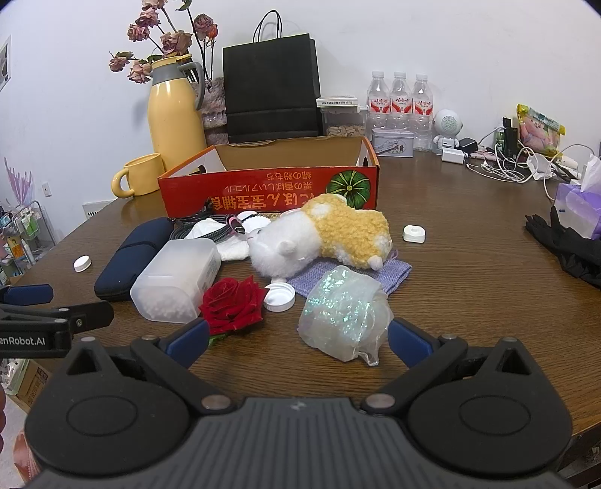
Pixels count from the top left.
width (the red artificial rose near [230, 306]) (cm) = 5.6
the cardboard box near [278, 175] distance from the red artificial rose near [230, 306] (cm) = 21.1
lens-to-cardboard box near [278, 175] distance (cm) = 36.3
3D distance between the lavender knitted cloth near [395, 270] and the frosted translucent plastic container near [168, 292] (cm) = 20.7
